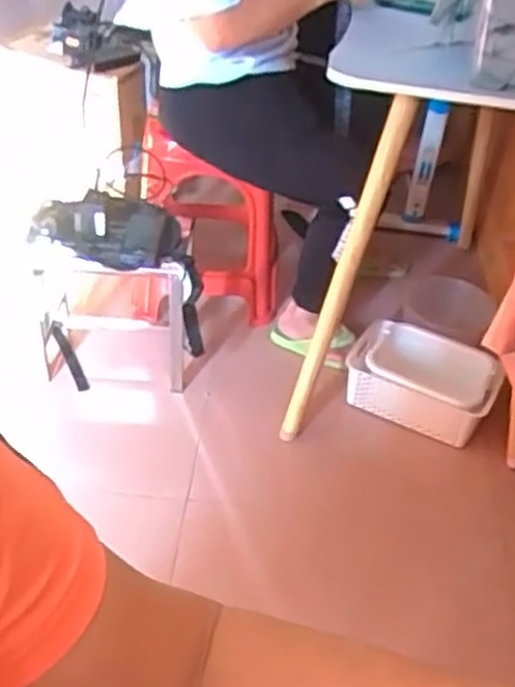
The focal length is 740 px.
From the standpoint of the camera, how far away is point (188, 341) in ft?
5.133

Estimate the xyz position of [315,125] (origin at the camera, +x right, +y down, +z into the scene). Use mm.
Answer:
(114, -408, 1439)

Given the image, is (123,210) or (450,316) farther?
(450,316)

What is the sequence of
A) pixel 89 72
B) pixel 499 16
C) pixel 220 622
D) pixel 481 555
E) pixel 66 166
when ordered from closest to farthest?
1. pixel 220 622
2. pixel 499 16
3. pixel 481 555
4. pixel 89 72
5. pixel 66 166

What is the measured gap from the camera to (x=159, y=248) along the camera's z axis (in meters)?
1.486

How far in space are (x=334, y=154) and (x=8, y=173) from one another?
0.963m

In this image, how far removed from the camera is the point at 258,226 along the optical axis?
172.4 cm

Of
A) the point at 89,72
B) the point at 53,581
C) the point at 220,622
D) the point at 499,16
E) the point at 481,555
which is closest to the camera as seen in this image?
the point at 53,581

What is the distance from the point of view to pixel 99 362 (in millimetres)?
1690

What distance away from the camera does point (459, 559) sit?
140.7cm

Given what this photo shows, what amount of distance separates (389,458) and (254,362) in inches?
16.07

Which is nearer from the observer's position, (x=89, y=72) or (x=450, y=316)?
(x=89, y=72)

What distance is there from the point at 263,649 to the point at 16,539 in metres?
0.123

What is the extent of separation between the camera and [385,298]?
1962mm

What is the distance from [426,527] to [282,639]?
1.235 m

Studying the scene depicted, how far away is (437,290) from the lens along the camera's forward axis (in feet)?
6.207

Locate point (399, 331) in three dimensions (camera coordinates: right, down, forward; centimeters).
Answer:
(32.2, -2.6, 166.1)

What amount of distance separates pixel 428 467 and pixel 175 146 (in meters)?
0.849

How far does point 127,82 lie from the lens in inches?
69.41

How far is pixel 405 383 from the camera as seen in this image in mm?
1521

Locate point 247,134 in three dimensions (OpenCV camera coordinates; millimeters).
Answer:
(-16, -398, 1465)

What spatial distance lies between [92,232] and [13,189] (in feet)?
2.284
